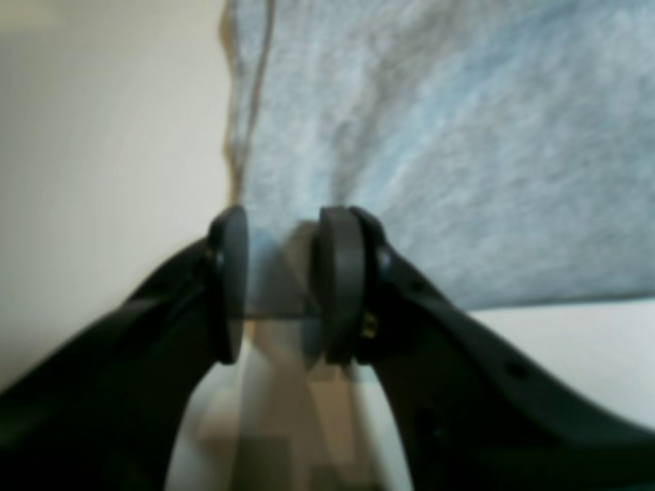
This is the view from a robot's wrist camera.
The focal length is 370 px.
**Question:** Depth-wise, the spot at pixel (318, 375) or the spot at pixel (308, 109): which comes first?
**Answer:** spot at pixel (318, 375)

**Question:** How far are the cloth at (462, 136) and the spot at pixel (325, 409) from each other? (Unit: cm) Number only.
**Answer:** 9.6

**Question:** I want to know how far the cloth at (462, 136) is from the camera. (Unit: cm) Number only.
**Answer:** 12.3

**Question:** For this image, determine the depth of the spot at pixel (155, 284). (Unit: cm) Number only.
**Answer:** 8.1

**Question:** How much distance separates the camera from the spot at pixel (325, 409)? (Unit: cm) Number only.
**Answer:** 11.4

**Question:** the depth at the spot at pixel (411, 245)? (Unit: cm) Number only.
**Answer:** 12.0

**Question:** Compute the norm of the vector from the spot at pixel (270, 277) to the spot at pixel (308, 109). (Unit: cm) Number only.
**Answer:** 6.4

